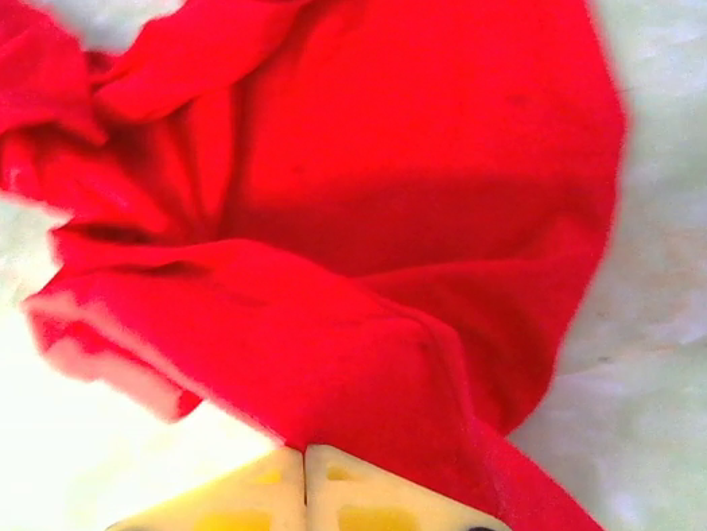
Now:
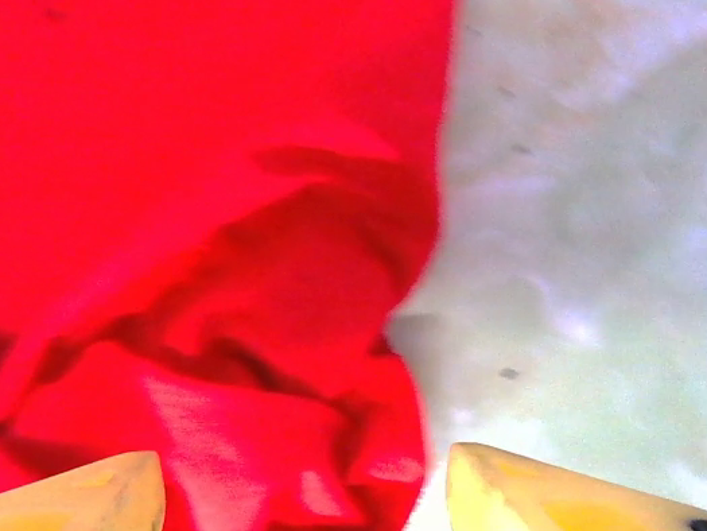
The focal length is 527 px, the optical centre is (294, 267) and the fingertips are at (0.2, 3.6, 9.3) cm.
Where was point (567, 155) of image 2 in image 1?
[641, 374]
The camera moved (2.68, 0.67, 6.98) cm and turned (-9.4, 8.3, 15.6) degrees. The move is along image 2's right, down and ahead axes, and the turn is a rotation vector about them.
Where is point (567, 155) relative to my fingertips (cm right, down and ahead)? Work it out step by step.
Match in image 1: (641, 374)
Lens distortion: small
With the camera's turn undone = (641, 374) rotated by (9.4, -8.3, -15.6) degrees = (543, 203)
Disparity in y = 203 − 155 = 48 px
Pixels from centre = 203 − 267 = -64 px
Depth = (focal length × move down − pixels from centre × move ahead) / disparity = (527 × 0.67 − (-64) × 6.98) / 48 = (353.09 − (-446.72)) / 48 = 799.81 / 48 = 16.7 cm
Right of the camera ≈ 8.8 cm
Down from the camera ≈ -3.6 cm
From the fingertips = (right, down, depth) − fingertips = (8.8, -3.6, 16.7) − (0.2, 3.6, 9.3) = (8.6, -7.2, 7.4) cm
Between the fingers? no
